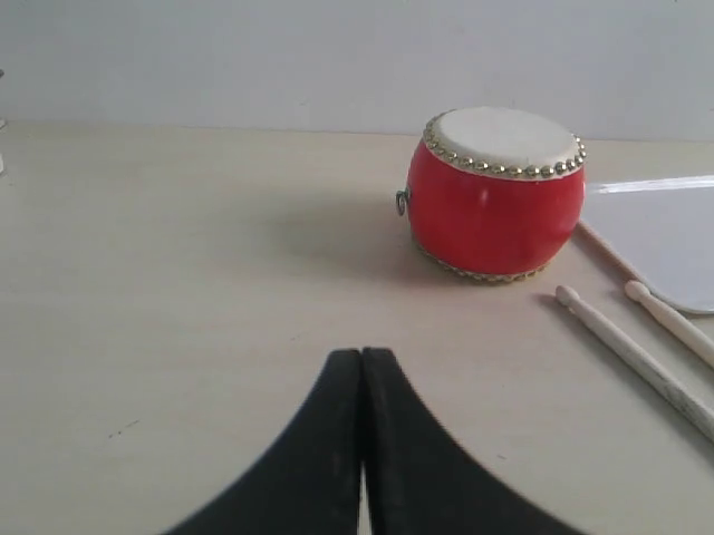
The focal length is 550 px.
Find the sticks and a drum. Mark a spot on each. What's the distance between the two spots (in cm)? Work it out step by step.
Sticks: pixel (636, 357), depth ≈ 37.3 cm
Drum: pixel (497, 193), depth ≈ 38.4 cm
Offset in the image plane ≈ 14.3 cm
Depth offset = 38.4 − 37.3 = 1.1 cm
Total distance = √(offset in the image plane² + depth offset²) = √(14.3² + 1.1²) = 14.3 cm
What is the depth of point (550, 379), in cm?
35.6
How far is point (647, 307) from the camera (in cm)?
41.8
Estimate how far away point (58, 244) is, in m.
0.450
